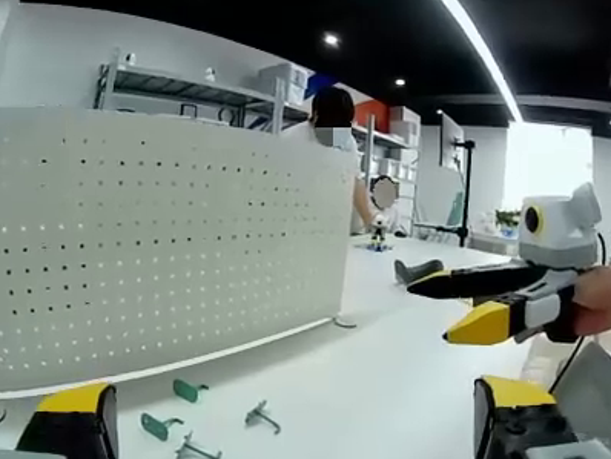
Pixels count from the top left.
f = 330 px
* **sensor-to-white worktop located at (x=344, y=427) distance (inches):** 14
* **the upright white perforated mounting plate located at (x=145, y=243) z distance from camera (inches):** 15
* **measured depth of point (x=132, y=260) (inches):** 15
